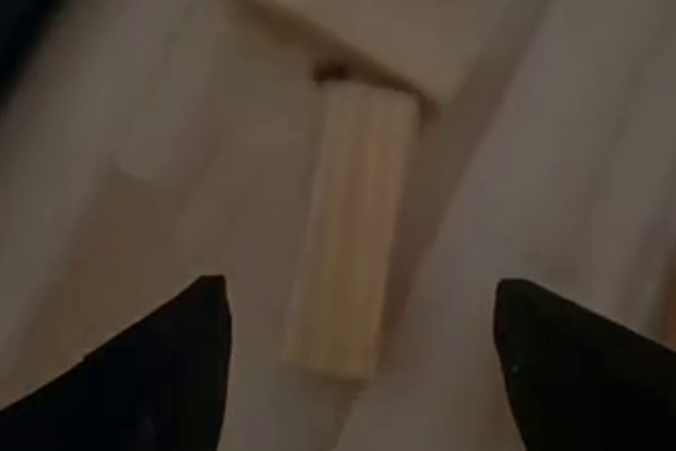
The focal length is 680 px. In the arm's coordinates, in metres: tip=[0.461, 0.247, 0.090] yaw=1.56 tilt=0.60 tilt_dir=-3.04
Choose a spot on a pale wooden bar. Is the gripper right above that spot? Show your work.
Pale wooden bar: pixel (349, 224)
Spot straight below the gripper: (370, 334)
Gap right in the picture ~ -0.005 m
Gap up in the picture ~ 0.029 m
Picture right, in the arm's axes = (cos(yaw), sin(yaw)) = (cos(1.56), sin(1.56)) = (0.011, 1.000)
Picture up, in the arm's axes = (-sin(yaw), cos(yaw)) = (-1.000, 0.011)
Move = gap right * picture right + gap up * picture up = -0.005 * (0.011, 1.000) + 0.029 * (-1.000, 0.011) = (-0.029, -0.005) m
Goal = tip + move = (0.461, 0.247) + (-0.029, -0.005) = (0.432, 0.242) m
Distance to move = sqrt((-0.029)**2 + (-0.005)**2) = 0.029 m
Lined up (within 0.02 m)? 0.029 >= 0.02, so no
